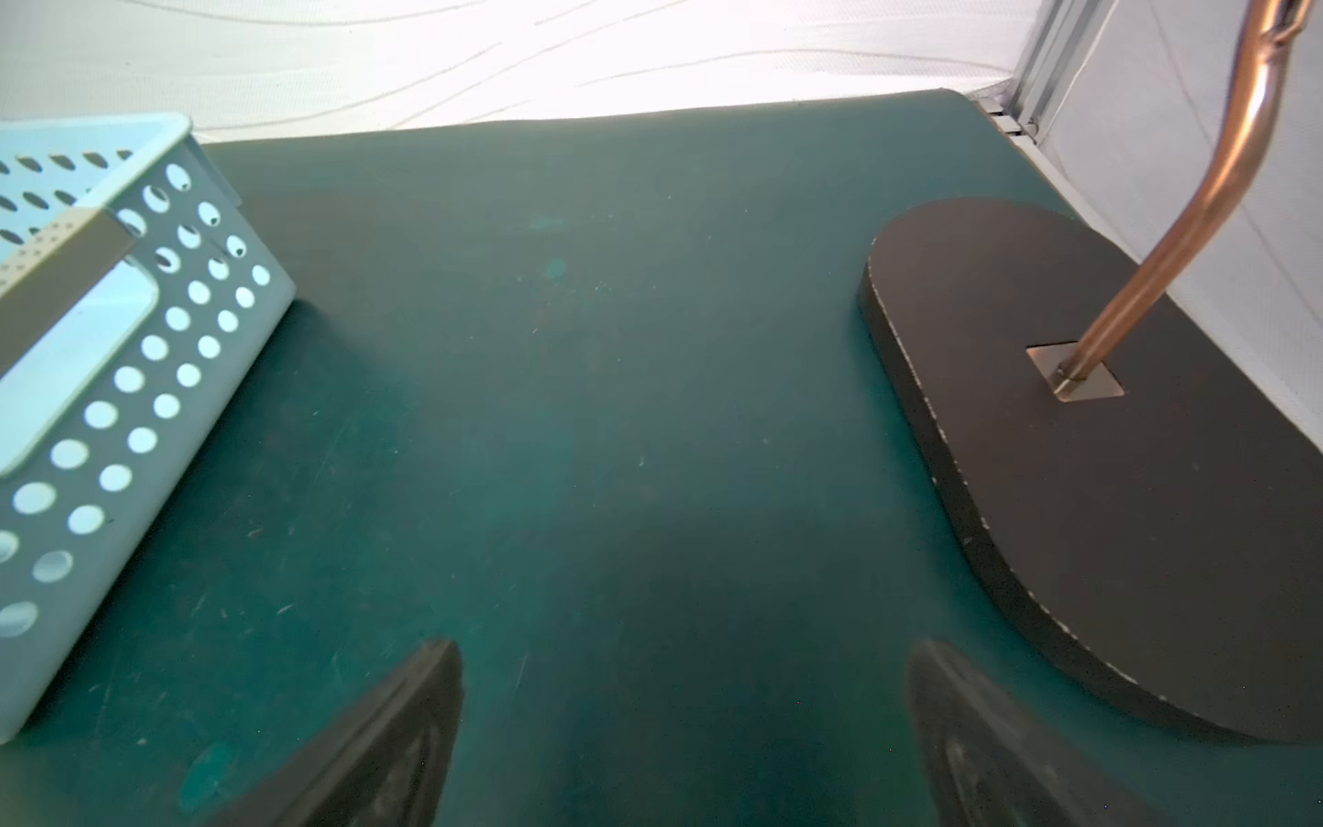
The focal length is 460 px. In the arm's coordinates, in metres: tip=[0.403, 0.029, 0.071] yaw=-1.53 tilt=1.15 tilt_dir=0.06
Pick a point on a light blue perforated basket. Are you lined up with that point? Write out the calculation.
Light blue perforated basket: at (142, 344)
Going straight down, the gripper lands at: (686, 714)
Gap right in the image: about -0.203 m
Gap up in the image: about 0.101 m
Image right, in the arm's axes = (cos(yaw), sin(yaw)) = (cos(-1.53), sin(-1.53)) = (0.041, -0.999)
Image up, in the arm's axes = (-sin(yaw), cos(yaw)) = (0.999, 0.041)
Move = gap right * image right + gap up * image up = -0.203 * (0.041, -0.999) + 0.101 * (0.999, 0.041) = (0.093, 0.207) m
Goal = tip + move = (0.403, 0.029) + (0.093, 0.207) = (0.496, 0.236) m
Distance to move = sqrt(0.093^2 + 0.207^2) = 0.227 m
Lined up (within 0.02 m)? 0.227 >= 0.02, so no
